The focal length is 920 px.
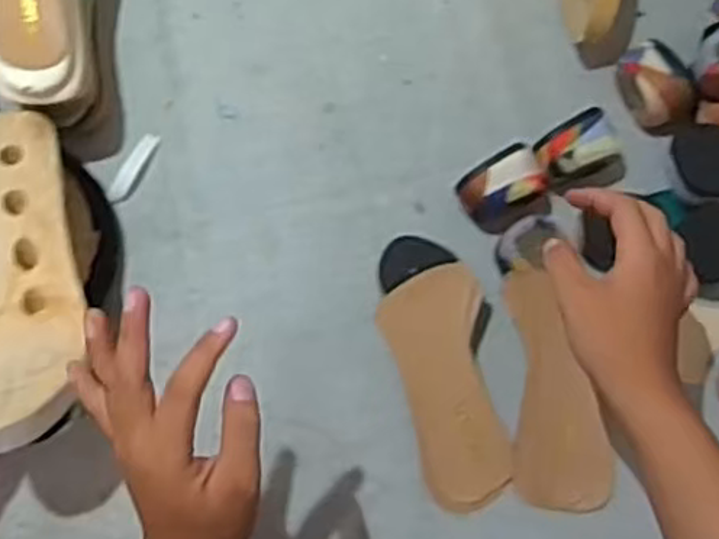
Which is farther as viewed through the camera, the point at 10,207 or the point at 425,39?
the point at 425,39

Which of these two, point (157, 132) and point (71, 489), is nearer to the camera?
point (71, 489)

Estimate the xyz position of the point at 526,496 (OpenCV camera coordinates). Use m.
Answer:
(0.114, 0.154, 0.626)

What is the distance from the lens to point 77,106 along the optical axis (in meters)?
0.699

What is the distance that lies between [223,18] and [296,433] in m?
0.348

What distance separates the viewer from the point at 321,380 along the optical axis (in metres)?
0.663

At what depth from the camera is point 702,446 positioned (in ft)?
1.543

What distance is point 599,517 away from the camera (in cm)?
61.7

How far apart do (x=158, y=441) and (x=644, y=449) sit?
0.811 feet

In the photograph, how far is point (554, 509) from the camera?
2.044 feet

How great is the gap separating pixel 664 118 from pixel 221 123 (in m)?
0.342

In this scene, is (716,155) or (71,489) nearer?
(71,489)

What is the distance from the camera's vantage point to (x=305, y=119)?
2.408 ft

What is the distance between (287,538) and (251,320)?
158mm

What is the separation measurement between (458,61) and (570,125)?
114 mm

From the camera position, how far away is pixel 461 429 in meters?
0.636

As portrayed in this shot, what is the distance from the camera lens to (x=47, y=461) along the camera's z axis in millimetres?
638

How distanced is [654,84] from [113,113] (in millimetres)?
416

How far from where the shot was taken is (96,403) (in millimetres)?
470

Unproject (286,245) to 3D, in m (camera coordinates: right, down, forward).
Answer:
(-0.056, -0.018, 0.700)

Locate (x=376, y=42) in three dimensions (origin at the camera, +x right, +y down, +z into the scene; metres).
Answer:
(0.014, -0.184, 0.748)
